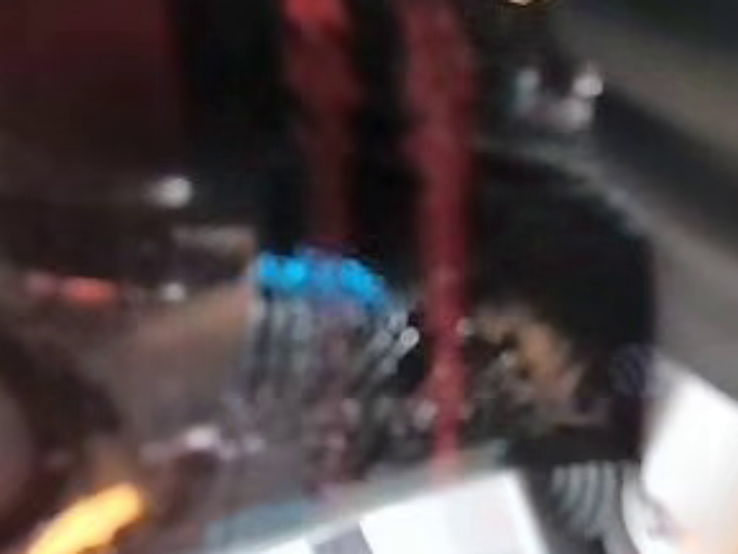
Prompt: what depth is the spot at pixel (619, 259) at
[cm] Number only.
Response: 9.0

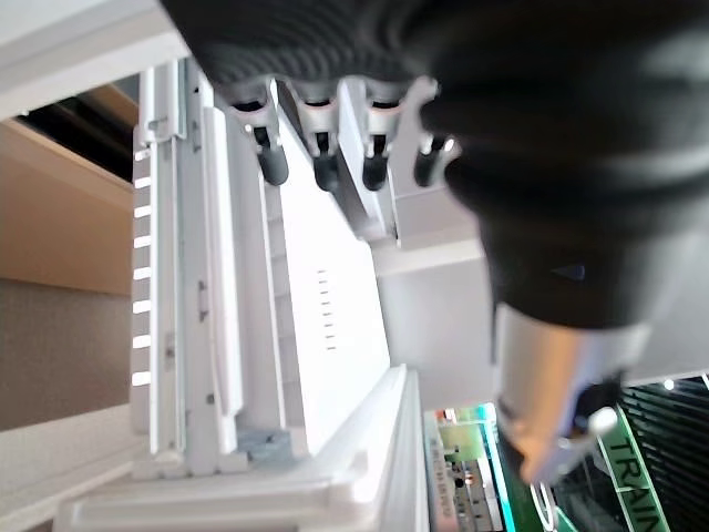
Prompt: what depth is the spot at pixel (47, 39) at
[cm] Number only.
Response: 15.5

